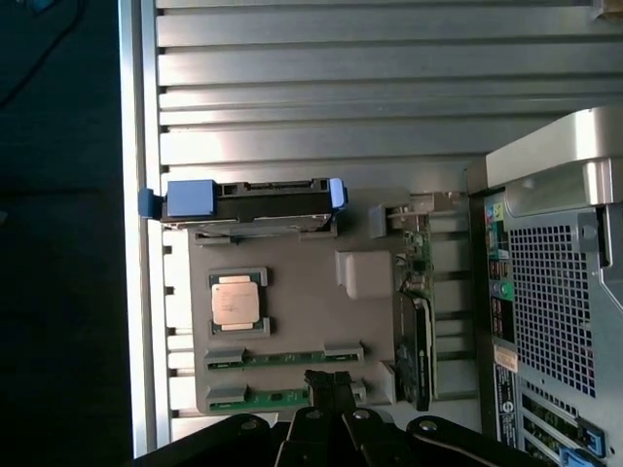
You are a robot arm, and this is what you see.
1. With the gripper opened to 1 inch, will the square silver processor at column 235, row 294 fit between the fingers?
No.
